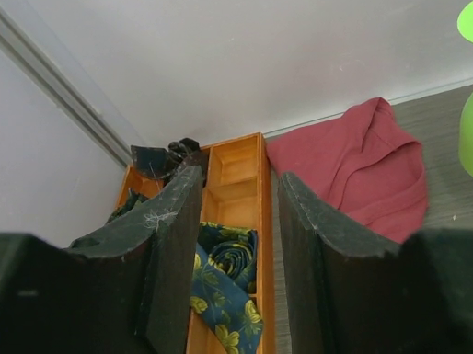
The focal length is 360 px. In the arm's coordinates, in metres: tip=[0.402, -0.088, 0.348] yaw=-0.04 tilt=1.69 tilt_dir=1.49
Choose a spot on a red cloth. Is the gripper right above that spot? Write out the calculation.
Red cloth: pixel (357, 158)
Spot straight below the gripper: below the image
Offset right in the image ≈ 0.057 m
Offset up in the image ≈ 0.247 m
Image right, in the arm's axes = (cos(yaw), sin(yaw)) = (cos(-0.04), sin(-0.04)) = (0.999, -0.040)
Image up, in the arm's axes = (-sin(yaw), cos(yaw)) = (0.040, 0.999)
Move = offset right × image right + offset up × image up = 0.057 × (0.999, -0.040) + 0.247 × (0.040, 0.999) = (0.067, 0.244) m
New position = tip + move = (0.402, -0.088) + (0.067, 0.244) = (0.469, 0.156) m
Length of the move = √(0.067² + 0.244²) = 0.253 m
Lined up (within 0.02 m)? 0.253 ≥ 0.02, so no
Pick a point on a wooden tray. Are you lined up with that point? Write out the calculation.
Wooden tray: pixel (236, 193)
Spot straight below the gripper: below the image
Offset right in the image ≈ -0.128 m
Offset up in the image ≈ 0.241 m
Image right, in the arm's axes = (cos(yaw), sin(yaw)) = (cos(-0.04), sin(-0.04)) = (0.999, -0.040)
Image up, in the arm's axes = (-sin(yaw), cos(yaw)) = (0.040, 0.999)
Move = offset right × image right + offset up × image up = -0.128 × (0.999, -0.040) + 0.241 × (0.040, 0.999) = (-0.118, 0.246) m
New position = tip + move = (0.402, -0.088) + (-0.118, 0.246) = (0.284, 0.158) m
Length of the move = √((-0.118)² + 0.246²) = 0.273 m
Lined up (within 0.02 m)? 0.273 ≥ 0.02, so no
